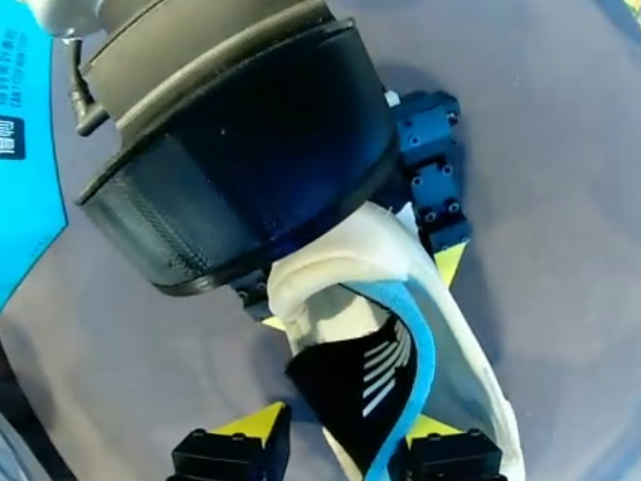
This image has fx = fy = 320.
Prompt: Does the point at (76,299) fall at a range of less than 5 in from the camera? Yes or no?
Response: no

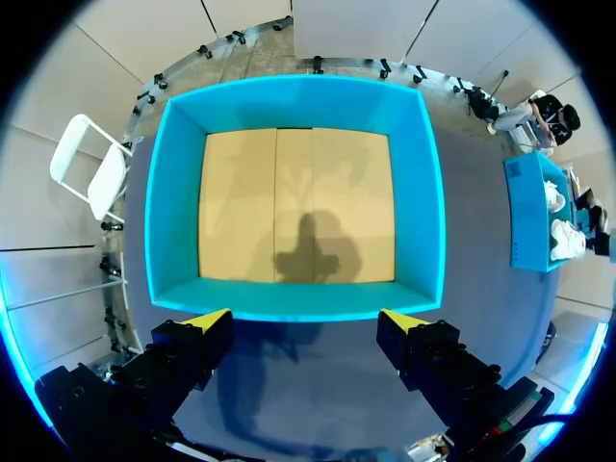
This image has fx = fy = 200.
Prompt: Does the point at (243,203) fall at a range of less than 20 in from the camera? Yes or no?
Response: yes

